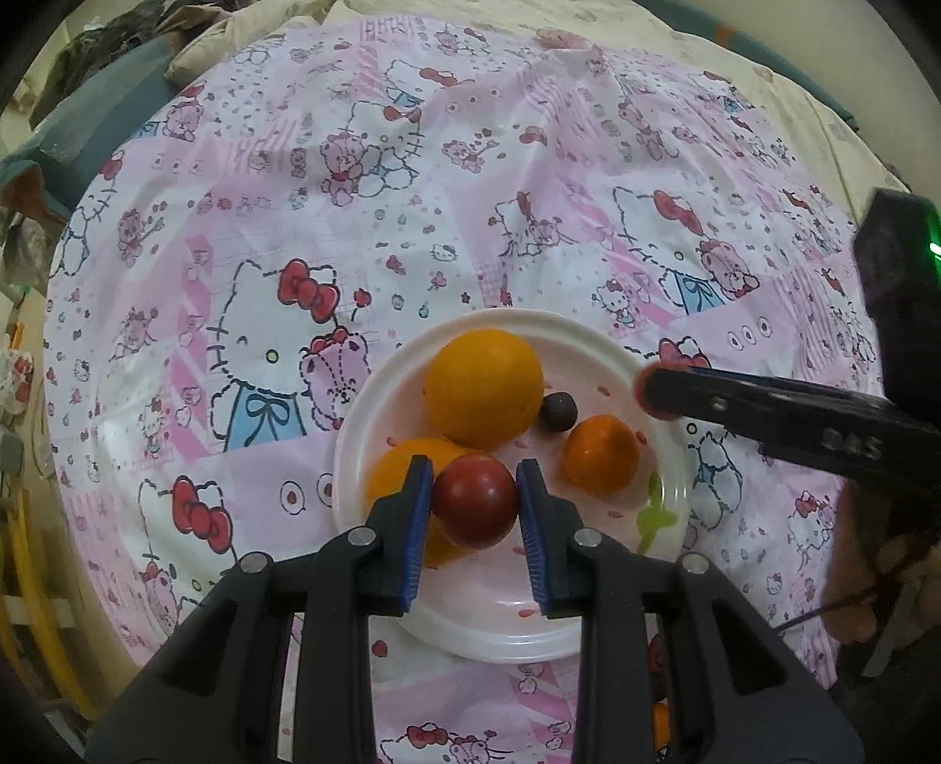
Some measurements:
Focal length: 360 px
Input: Test: the small round red tomato at [475, 499] width greater than 0.04 meters?
Output: No
Input: I'm trying to figure out if the small round red tomato at [475, 499] or the white plate is closer to the camera. Which?
Output: The small round red tomato
